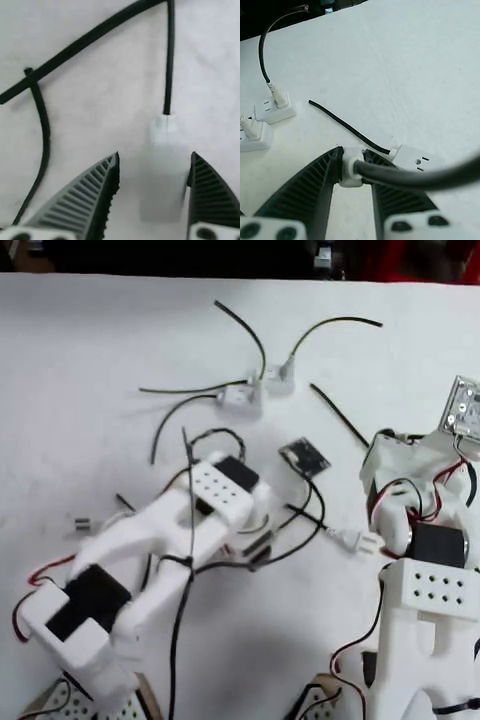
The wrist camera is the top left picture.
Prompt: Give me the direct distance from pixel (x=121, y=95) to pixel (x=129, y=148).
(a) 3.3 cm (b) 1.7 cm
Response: a

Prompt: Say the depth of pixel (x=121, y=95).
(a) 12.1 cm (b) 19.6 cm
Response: a

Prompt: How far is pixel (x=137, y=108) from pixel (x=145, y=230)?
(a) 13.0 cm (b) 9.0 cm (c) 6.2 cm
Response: b

